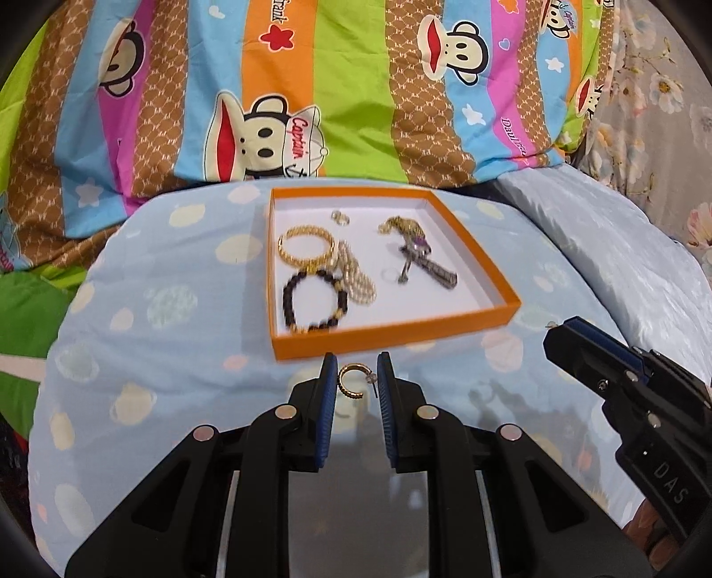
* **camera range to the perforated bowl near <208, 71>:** Not in frame.
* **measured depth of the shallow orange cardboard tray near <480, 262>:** 0.264 m.
